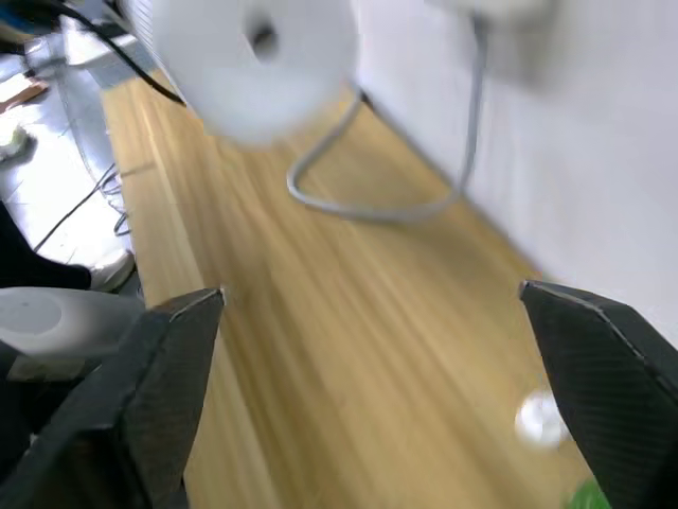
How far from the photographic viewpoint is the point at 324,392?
0.957 ft

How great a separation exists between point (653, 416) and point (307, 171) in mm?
385

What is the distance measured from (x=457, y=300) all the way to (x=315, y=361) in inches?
4.58

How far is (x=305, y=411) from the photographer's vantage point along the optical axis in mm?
286

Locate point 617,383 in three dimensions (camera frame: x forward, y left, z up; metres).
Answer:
(0.068, -0.046, -0.021)

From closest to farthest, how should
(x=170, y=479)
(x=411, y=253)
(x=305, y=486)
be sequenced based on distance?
(x=170, y=479) < (x=305, y=486) < (x=411, y=253)

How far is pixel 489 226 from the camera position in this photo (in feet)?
1.11

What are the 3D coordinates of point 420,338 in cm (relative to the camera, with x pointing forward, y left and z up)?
(30.5, -5.9, -6.1)

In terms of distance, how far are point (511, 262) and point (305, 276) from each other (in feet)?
0.54

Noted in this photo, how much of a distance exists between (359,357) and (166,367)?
24.6 centimetres

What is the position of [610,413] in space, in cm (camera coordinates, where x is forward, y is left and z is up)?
(6.9, -4.6, -2.6)

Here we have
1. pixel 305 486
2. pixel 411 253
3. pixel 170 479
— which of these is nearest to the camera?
pixel 170 479

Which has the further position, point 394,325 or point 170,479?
point 394,325

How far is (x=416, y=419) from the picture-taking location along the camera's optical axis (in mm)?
274

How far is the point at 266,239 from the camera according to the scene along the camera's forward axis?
0.38 m

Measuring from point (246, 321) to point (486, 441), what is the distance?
0.637ft

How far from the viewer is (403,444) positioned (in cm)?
26.5

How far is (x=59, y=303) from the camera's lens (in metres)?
0.41

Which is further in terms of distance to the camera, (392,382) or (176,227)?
(176,227)

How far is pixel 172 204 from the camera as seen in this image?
429 millimetres

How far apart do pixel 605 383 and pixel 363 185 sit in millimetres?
338

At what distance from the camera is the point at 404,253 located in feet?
1.13

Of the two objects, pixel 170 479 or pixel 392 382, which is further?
pixel 392 382
